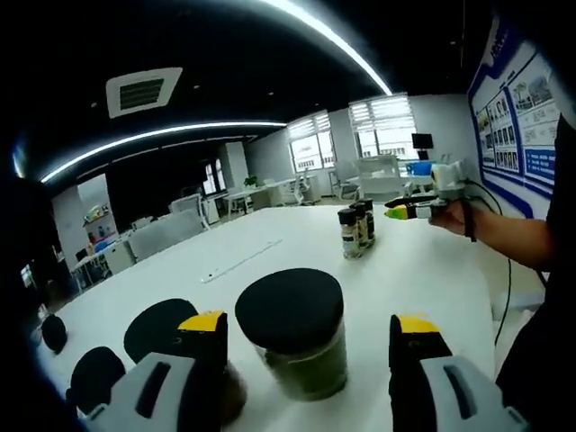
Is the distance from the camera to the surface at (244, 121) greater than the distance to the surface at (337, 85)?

Yes.

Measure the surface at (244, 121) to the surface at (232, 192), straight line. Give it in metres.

roughly 1.91 m

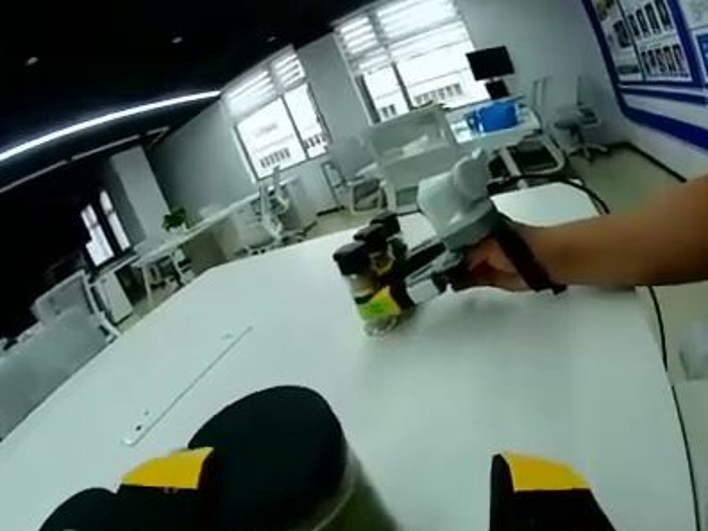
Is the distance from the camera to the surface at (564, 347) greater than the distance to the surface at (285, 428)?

Yes.

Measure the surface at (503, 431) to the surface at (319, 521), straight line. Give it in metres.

roughly 0.17 m

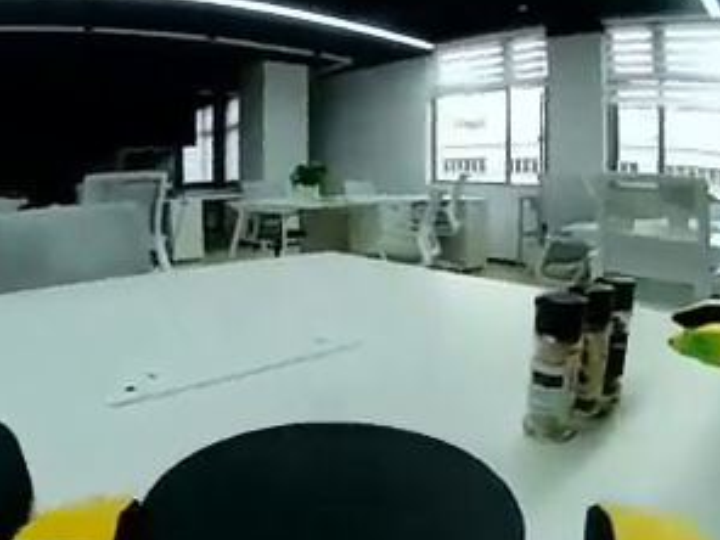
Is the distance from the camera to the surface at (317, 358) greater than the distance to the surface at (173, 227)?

No.

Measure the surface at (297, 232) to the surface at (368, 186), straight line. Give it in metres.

roughly 1.06 m

